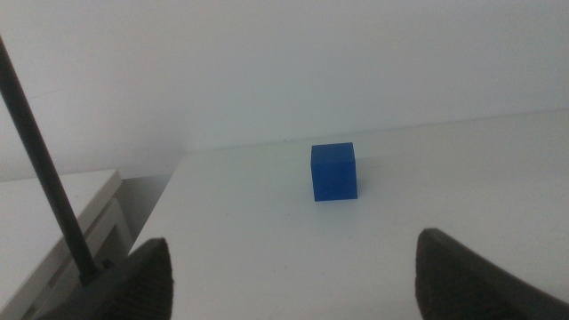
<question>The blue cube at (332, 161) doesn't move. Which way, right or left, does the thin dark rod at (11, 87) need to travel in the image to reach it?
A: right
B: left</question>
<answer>A</answer>
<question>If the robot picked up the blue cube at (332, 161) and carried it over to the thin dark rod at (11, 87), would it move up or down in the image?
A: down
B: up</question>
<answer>B</answer>
